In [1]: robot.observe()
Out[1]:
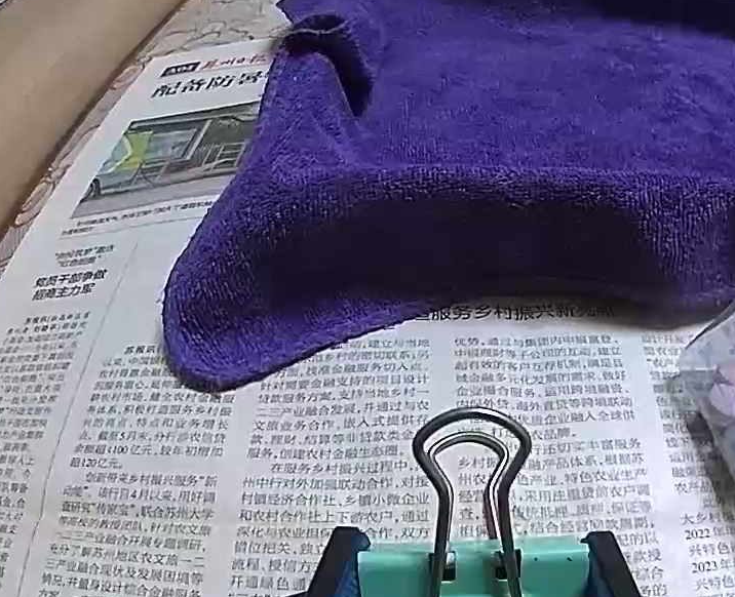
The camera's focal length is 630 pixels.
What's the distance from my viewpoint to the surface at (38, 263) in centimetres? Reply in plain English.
The camera is separated from the surface at (38, 263) by 21.0 centimetres.
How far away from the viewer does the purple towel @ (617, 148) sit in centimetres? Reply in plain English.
The z-distance from the camera to the purple towel @ (617, 148) is 21.0 centimetres.
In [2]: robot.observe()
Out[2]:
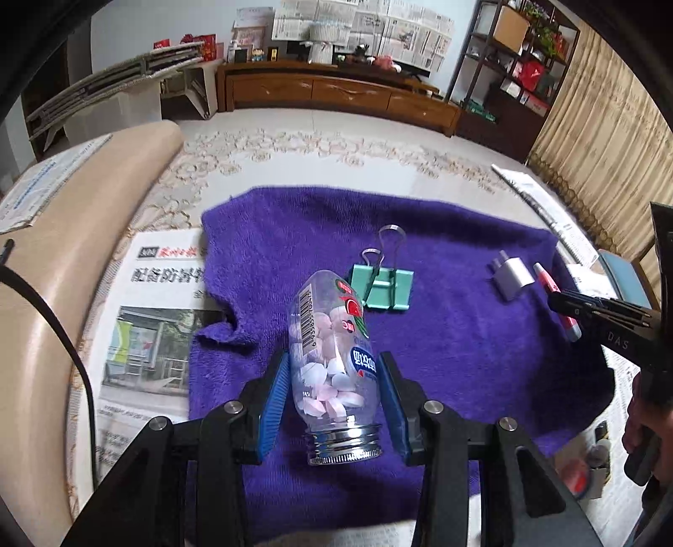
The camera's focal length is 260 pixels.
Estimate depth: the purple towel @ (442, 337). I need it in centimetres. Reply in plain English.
The photo places the purple towel @ (442, 337) at a depth of 16.5 centimetres.
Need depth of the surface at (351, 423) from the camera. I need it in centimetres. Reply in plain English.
The photo places the surface at (351, 423) at a depth of 8.5 centimetres.
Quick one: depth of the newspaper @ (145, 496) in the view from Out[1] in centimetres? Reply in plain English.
Along the camera's viewing axis, the newspaper @ (145, 496) in the view from Out[1] is 13.9 centimetres out.
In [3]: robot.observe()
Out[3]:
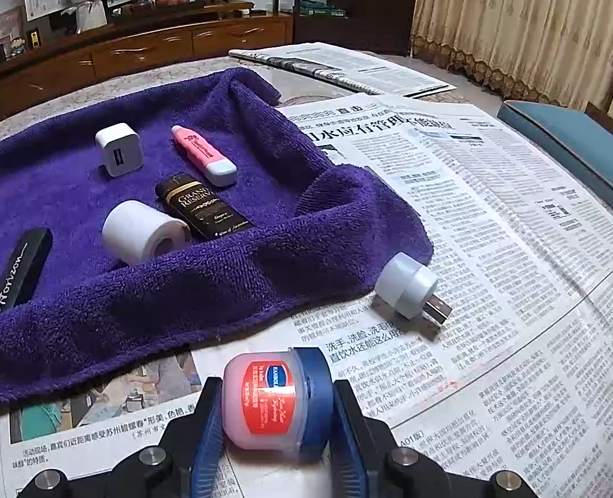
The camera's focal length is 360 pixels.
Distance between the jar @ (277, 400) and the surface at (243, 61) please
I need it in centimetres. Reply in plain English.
The distance from the jar @ (277, 400) to the surface at (243, 61) is 47.0 centimetres.
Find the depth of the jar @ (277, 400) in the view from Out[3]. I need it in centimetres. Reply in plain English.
The jar @ (277, 400) in the view from Out[3] lies at roughly 10.0 centimetres from the camera.
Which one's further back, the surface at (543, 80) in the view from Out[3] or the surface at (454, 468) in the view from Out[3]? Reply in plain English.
Between the surface at (543, 80) in the view from Out[3] and the surface at (454, 468) in the view from Out[3], the one lying at greater depth is the surface at (543, 80) in the view from Out[3].
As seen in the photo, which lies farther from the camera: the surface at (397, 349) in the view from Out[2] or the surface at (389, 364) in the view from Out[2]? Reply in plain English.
Of the surface at (397, 349) in the view from Out[2] and the surface at (389, 364) in the view from Out[2], the one with the larger depth is the surface at (397, 349) in the view from Out[2].
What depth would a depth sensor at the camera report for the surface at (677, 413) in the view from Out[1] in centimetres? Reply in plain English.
The surface at (677, 413) in the view from Out[1] appears at a camera distance of 13.6 centimetres.
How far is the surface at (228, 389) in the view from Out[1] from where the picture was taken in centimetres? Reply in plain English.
The scene depth at the surface at (228, 389) in the view from Out[1] is 15.8 centimetres.
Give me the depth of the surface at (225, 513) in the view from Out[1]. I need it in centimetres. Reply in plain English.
The surface at (225, 513) in the view from Out[1] sits 13.3 centimetres from the camera.
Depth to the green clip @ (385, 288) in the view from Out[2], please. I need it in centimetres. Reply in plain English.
Along the camera's viewing axis, the green clip @ (385, 288) in the view from Out[2] is 16.6 centimetres out.
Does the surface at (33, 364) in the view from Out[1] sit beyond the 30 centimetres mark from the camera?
No
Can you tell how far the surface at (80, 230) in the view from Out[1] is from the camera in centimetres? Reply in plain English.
The depth of the surface at (80, 230) in the view from Out[1] is 22.0 centimetres.
